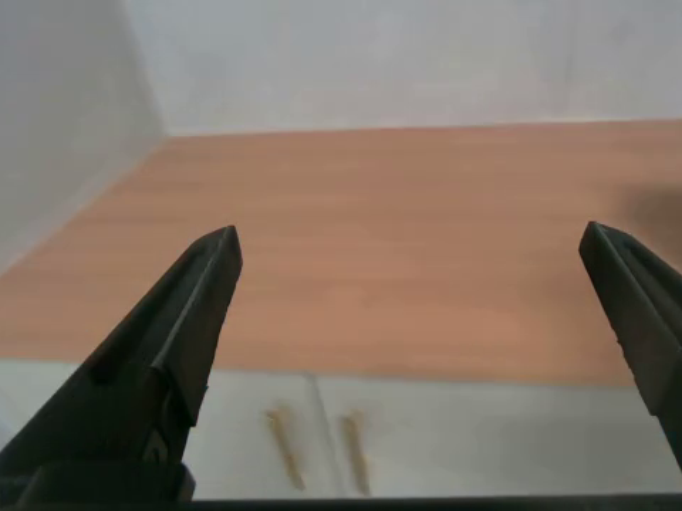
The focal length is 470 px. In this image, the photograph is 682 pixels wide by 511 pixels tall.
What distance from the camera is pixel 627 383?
0.370 meters

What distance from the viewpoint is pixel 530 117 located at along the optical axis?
0.846 m

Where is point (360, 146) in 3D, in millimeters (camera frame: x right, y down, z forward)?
(37, -199, 843)

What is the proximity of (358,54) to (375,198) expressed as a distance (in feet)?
1.030

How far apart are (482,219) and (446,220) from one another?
0.047 m

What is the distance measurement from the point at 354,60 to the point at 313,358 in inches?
23.63

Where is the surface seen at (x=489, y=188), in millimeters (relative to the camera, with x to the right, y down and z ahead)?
(221, -100, 666)

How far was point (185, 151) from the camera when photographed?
91.2cm

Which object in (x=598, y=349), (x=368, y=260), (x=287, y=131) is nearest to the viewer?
(x=598, y=349)

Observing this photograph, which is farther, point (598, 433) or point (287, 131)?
point (287, 131)

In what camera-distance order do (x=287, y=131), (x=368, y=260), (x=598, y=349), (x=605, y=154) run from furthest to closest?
(x=287, y=131) > (x=605, y=154) > (x=368, y=260) > (x=598, y=349)

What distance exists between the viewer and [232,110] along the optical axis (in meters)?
0.931

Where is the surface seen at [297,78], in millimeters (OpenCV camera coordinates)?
(-79, -331, 871)

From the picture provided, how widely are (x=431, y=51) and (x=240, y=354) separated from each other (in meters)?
0.628

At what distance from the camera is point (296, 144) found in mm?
881

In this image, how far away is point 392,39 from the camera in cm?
80.0

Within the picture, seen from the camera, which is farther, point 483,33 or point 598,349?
point 483,33

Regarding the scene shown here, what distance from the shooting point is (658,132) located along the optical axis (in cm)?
76.5

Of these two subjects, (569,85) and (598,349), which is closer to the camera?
(598,349)

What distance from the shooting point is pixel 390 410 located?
449 mm

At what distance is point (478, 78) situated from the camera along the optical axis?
81.7 centimetres

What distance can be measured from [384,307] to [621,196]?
392 mm

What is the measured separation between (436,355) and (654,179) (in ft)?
1.568
